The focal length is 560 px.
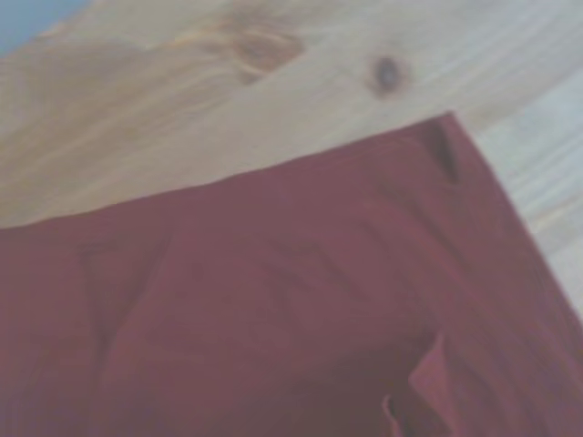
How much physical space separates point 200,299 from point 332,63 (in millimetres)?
140

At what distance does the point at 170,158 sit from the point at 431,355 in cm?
15.9

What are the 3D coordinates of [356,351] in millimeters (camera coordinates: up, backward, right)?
(-54, -232, 28)

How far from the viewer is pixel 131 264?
273mm

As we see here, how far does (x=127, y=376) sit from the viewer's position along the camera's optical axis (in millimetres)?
259

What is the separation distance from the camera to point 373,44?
0.296 meters

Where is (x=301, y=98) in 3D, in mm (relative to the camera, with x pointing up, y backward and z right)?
(64, -291, 6)

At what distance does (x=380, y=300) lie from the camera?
0.258 metres

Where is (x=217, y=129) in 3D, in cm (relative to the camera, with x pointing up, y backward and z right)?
(4.8, -29.0, -3.8)

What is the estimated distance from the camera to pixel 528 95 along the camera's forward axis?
0.917 feet

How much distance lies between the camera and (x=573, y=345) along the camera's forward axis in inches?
9.65

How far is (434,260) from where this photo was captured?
0.855 ft

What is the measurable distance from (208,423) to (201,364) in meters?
0.026

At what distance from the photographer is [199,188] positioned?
0.924ft

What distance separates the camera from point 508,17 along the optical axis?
292 mm

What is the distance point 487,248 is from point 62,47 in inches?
9.74

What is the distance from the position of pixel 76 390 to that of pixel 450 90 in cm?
23.1
